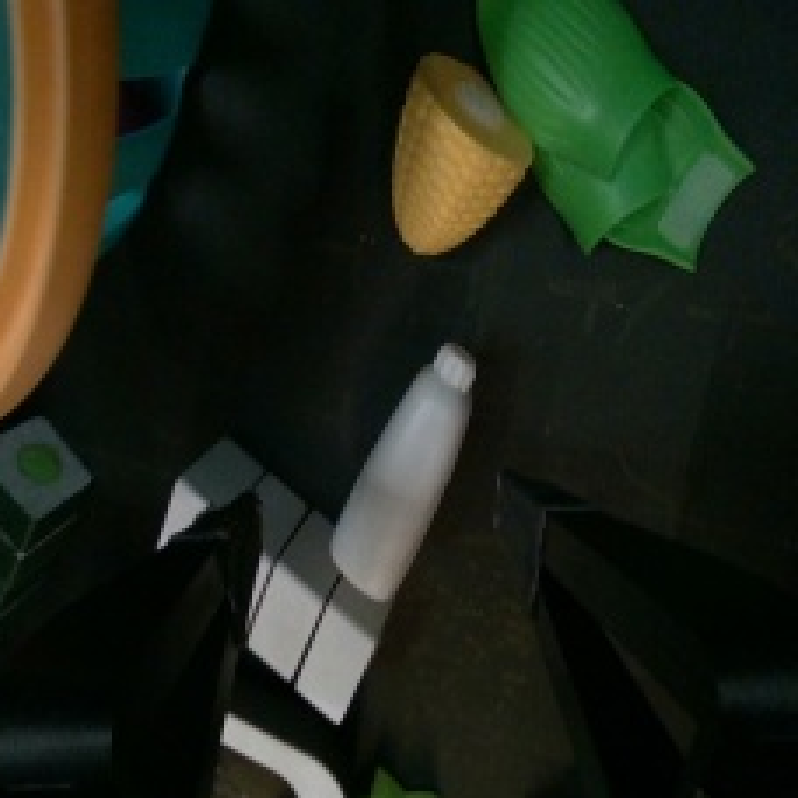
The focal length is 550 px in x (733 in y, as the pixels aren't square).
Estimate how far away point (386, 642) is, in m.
0.249
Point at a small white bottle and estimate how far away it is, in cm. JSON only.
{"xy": [404, 470], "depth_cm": 17.6}
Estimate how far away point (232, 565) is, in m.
0.122
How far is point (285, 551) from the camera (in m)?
0.217
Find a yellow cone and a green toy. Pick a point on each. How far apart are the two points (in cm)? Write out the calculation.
Yellow cone: at (453, 155), depth ≈ 15.0 cm
Green toy: at (614, 120), depth ≈ 14.9 cm
Difference across the image ≈ 4.5 cm
Depth difference = 15.0 − 14.9 = 0.1 cm
Distance = √(difference across the image² + depth difference²) = √(4.5² + 0.1²) = 4.5 cm
